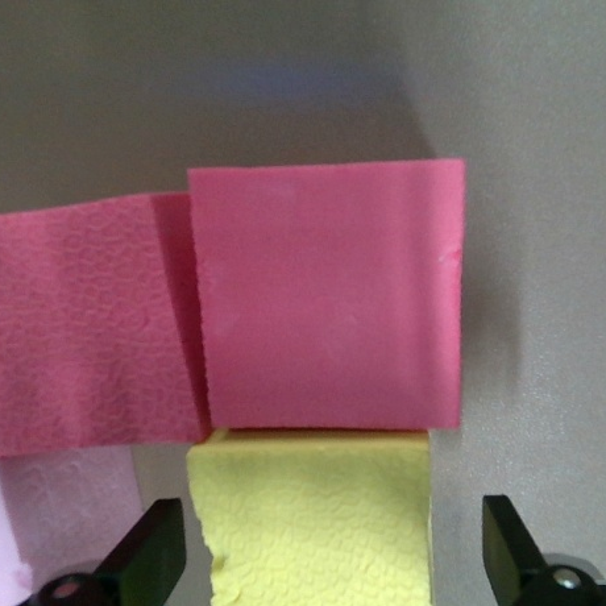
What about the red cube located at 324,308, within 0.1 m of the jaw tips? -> Yes
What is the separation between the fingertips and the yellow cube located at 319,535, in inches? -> 1.7 in from the fingertips.
